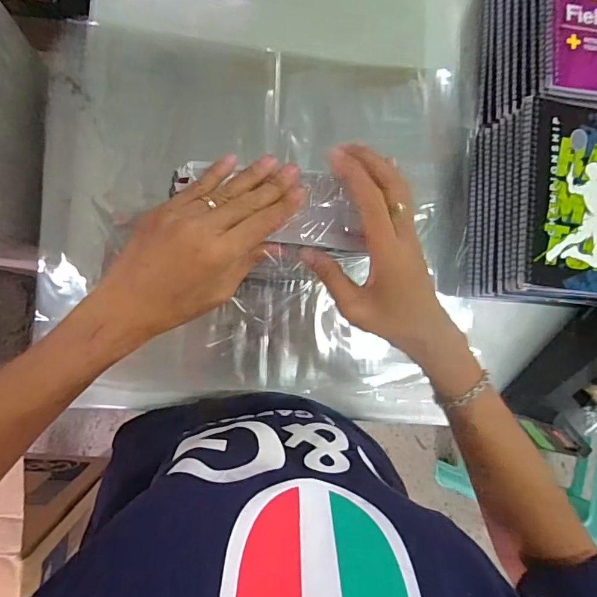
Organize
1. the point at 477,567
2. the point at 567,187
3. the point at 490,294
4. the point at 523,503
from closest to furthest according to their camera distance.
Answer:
the point at 477,567
the point at 523,503
the point at 567,187
the point at 490,294

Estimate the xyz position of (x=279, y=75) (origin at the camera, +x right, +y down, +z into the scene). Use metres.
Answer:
(-0.022, -0.259, 0.531)

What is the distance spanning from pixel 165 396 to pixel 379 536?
1.017ft

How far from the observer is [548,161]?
47.0 cm

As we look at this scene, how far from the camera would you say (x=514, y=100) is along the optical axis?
510mm

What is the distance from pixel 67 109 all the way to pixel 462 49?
46.4 cm

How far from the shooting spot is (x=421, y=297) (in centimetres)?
33.6

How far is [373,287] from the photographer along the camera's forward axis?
32.7cm

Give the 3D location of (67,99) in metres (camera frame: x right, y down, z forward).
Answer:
(-0.240, -0.206, 0.470)

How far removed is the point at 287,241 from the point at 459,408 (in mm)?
181

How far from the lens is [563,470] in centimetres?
135.0

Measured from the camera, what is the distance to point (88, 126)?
48.4cm

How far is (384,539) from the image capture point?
0.254m

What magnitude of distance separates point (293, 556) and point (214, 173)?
243mm

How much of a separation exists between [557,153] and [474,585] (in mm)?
416

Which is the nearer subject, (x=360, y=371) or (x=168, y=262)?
(x=168, y=262)

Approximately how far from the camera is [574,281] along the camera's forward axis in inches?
18.67

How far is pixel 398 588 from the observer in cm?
22.8

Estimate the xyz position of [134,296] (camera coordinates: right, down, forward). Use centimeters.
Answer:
(-10.7, -0.1, 29.6)

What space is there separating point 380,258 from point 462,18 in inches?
16.74

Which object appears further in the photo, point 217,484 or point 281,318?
point 281,318

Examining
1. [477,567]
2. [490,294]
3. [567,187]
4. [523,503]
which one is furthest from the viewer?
[490,294]

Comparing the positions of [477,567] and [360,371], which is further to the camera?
[360,371]
